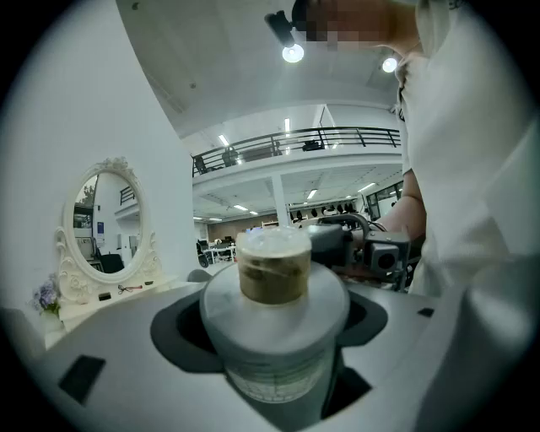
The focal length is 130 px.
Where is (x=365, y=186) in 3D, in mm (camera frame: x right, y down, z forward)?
(3679, -1198, 4152)

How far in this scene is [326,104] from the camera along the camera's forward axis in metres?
3.138

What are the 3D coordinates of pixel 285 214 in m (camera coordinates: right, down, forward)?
(0.337, -0.051, 2.745)

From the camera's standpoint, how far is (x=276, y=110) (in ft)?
11.836

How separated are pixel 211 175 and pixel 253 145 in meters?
1.458

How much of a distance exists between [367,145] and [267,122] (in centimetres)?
334.2

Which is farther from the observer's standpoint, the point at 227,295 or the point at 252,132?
the point at 252,132

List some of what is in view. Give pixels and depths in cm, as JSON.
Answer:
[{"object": "tan cap", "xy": [273, 273], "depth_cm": 6.5}]

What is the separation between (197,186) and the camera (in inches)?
129.47

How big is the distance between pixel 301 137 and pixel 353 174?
6.134 feet

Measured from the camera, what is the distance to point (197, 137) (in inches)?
158.51

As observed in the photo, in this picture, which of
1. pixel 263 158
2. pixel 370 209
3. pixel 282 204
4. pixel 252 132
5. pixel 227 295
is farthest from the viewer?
pixel 370 209

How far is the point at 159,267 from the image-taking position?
2.124 feet

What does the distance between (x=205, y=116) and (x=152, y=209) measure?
179.31 inches

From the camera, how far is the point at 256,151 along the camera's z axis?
3294 mm

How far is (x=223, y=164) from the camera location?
3341mm

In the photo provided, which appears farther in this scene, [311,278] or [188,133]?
[188,133]

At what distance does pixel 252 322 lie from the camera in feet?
0.178
